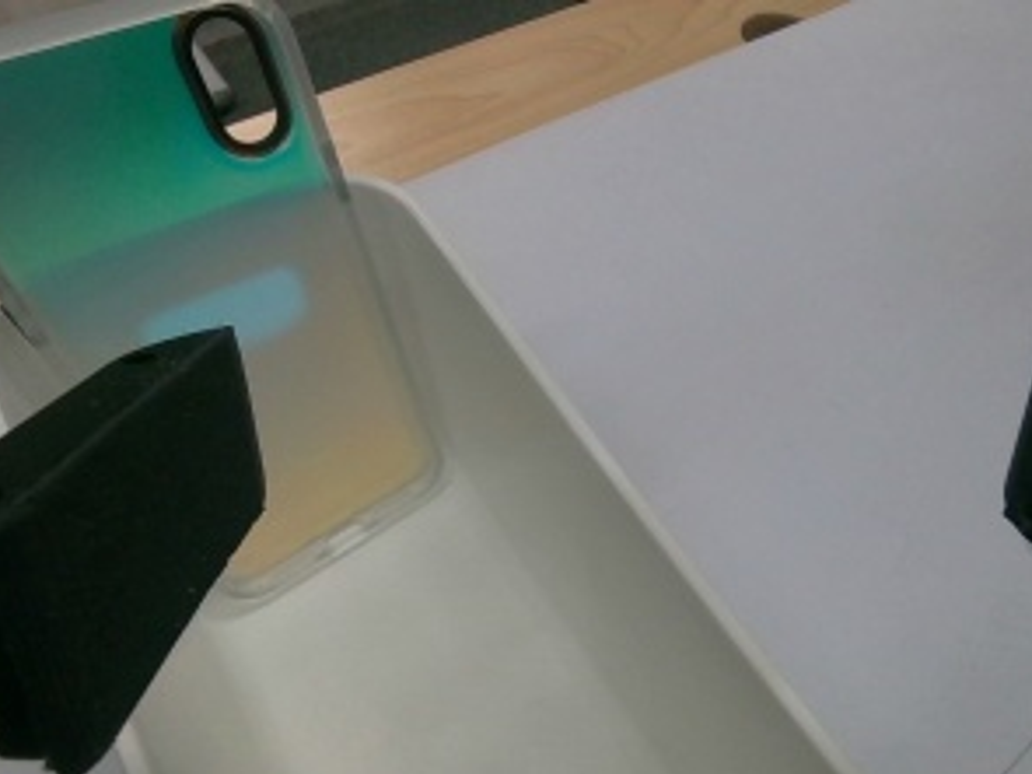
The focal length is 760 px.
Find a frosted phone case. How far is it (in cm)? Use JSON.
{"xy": [145, 232], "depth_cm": 16.1}
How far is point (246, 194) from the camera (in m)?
0.170
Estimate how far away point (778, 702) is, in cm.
12.8
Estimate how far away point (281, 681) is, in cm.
20.9
